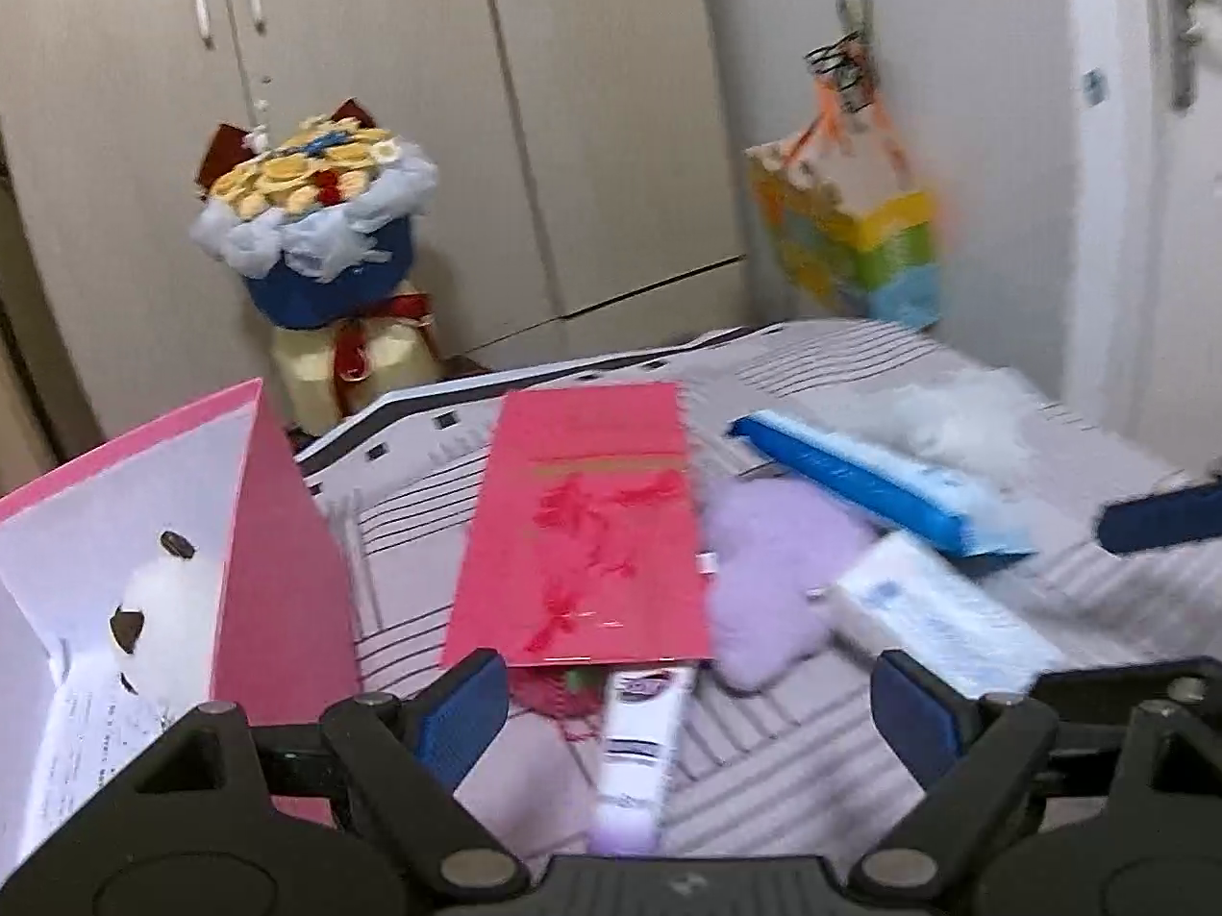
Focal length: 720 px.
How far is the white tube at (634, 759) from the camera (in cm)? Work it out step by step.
True size ≈ 2.3 cm
Endpoints: (599, 754), (673, 765)
Apparent size = √((673 − 599)² + (765 − 754)²) = 75 px
Depth = focal length × true size / apparent size = 720 × 2.3 / 75 = 22.1 cm
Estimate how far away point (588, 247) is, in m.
1.044
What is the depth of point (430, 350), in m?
0.791
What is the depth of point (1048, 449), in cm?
37.4
